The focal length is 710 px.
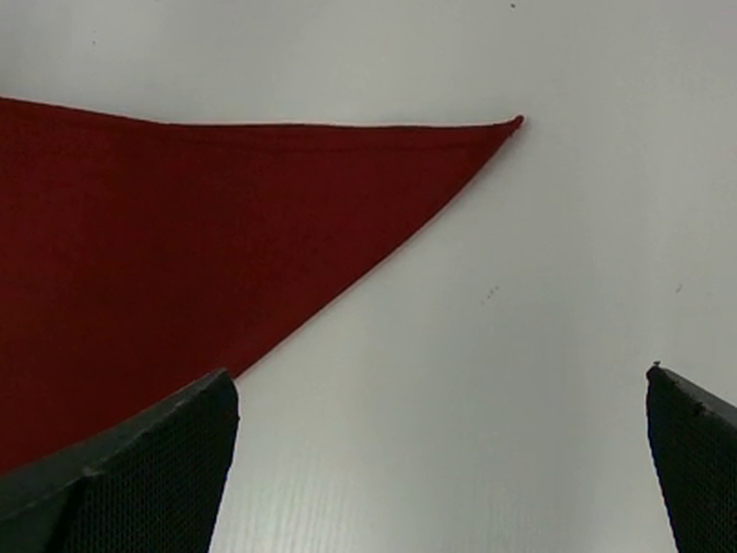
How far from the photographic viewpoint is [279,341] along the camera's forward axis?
430 mm

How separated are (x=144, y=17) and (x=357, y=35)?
16.6 centimetres

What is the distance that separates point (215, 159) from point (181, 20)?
123 mm

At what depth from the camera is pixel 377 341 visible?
416 mm

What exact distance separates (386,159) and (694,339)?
21.2cm

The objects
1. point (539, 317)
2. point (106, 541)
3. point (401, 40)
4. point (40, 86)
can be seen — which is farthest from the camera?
point (40, 86)

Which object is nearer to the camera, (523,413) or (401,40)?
(523,413)

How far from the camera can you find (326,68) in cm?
48.5

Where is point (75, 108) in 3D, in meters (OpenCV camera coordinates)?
(-0.206, -0.119, 0.527)

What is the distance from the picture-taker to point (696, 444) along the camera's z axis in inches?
4.49

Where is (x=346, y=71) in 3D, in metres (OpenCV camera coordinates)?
(-0.014, -0.137, 0.480)

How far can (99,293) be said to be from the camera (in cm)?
47.1

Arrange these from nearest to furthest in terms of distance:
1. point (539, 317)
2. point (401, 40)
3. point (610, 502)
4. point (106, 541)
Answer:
point (106, 541) → point (610, 502) → point (539, 317) → point (401, 40)

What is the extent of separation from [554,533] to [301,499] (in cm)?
13.9

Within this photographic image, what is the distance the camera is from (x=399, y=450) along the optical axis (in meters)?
0.393

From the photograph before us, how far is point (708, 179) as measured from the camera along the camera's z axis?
15.62 inches

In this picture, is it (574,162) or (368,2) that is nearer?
(574,162)

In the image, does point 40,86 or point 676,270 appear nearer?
point 676,270

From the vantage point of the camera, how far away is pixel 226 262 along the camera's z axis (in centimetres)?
45.5

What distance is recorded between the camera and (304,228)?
44.8cm

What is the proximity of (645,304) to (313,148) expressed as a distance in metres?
0.228

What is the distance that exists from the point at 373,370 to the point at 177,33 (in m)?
0.291

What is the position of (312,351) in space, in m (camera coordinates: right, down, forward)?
(-0.032, 0.044, 0.424)
